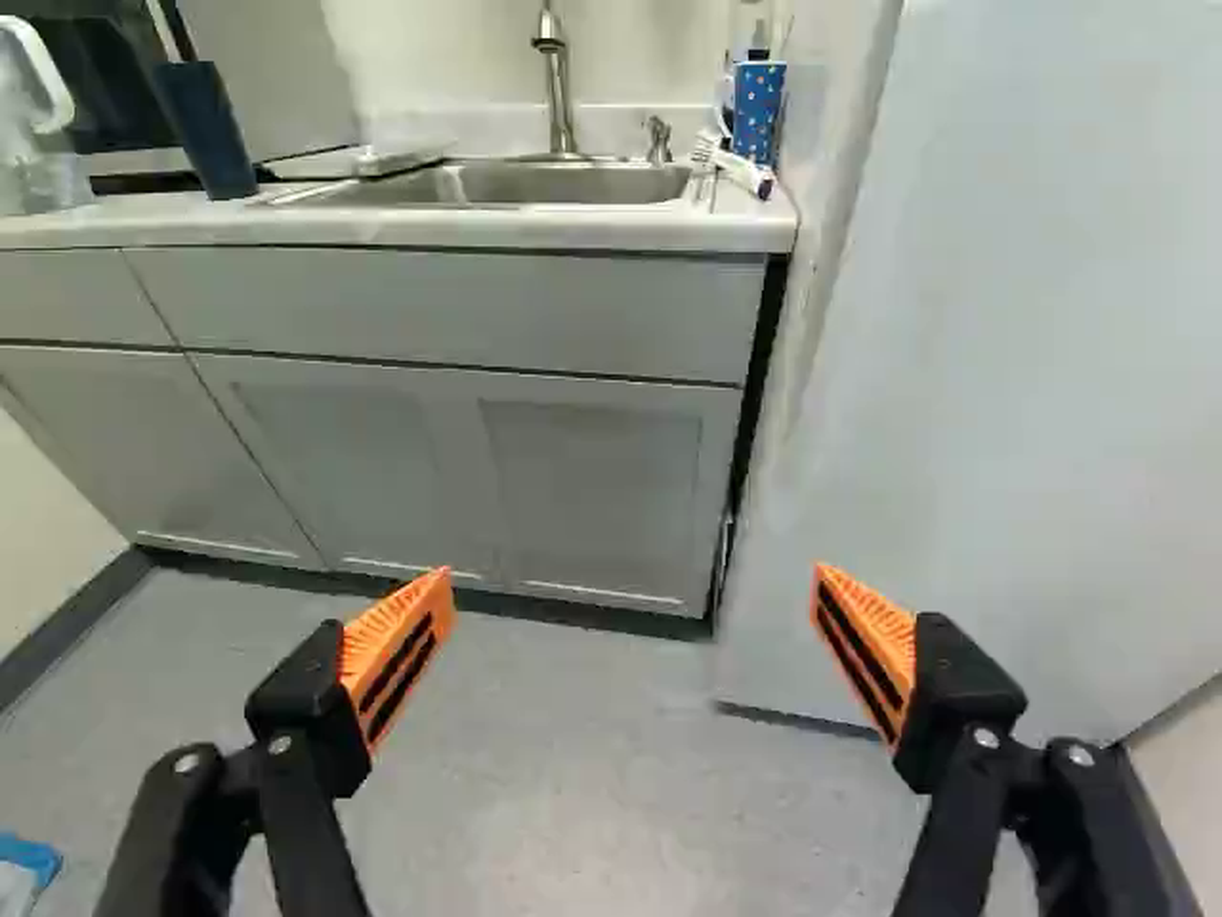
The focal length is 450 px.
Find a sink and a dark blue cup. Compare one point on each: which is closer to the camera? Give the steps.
Sink: at (510, 186), depth ~ 89.9 cm
Dark blue cup: at (207, 130), depth ~ 60.1 cm
Compare the depths: 60.1 < 89.9
Closer: dark blue cup
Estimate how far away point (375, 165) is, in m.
0.750
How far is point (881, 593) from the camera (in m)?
0.613
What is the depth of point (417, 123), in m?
0.969
